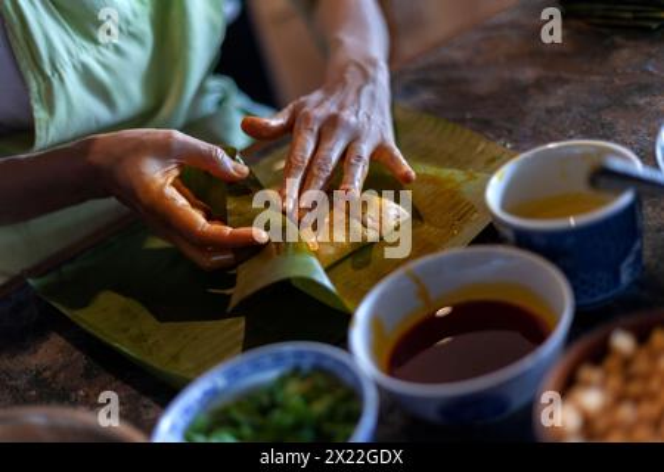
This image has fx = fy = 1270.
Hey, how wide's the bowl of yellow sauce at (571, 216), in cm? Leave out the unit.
9.9
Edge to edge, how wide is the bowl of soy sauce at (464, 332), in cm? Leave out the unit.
12.7
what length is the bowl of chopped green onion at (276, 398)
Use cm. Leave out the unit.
11.7
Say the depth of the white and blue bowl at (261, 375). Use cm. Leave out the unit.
70.6
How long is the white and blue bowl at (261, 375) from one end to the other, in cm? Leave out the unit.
10.9
